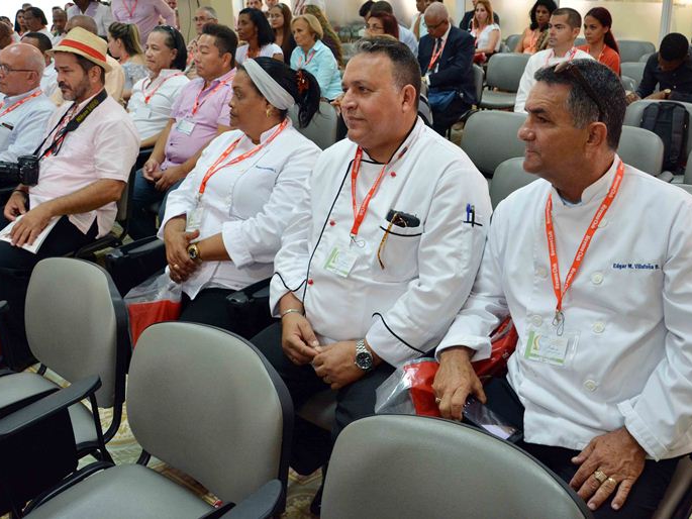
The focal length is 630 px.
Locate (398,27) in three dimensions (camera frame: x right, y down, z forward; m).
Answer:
(0.45, -1.98, 5.42)

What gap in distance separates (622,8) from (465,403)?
9026 mm

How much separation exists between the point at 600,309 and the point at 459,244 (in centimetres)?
43

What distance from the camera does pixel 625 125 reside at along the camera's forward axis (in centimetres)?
326

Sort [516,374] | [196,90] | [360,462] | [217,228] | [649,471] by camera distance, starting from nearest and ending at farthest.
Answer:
[360,462], [649,471], [516,374], [217,228], [196,90]

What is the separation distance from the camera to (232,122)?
8.28 ft

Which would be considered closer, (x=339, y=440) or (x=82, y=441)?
(x=339, y=440)

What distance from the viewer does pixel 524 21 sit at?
954 centimetres

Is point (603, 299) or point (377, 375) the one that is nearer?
point (603, 299)

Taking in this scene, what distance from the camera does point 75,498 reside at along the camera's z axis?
4.87 feet

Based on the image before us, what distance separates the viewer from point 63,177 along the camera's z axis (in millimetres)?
3013

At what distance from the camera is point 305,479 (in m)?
2.13

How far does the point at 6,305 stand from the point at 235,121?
3.48 ft

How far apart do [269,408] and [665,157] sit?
2961 mm

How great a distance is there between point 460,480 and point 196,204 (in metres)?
1.86

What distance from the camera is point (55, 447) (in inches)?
63.7

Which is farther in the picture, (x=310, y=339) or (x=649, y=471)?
(x=310, y=339)

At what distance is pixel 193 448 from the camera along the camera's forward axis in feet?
4.81

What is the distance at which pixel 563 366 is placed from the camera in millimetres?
1464

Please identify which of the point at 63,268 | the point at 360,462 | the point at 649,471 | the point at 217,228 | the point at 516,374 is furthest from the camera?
the point at 217,228

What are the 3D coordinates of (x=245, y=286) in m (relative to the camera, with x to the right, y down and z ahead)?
(-0.38, 0.10, 2.41)

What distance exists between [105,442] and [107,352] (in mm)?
246

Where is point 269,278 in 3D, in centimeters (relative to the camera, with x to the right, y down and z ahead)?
(-29, 7, 240)
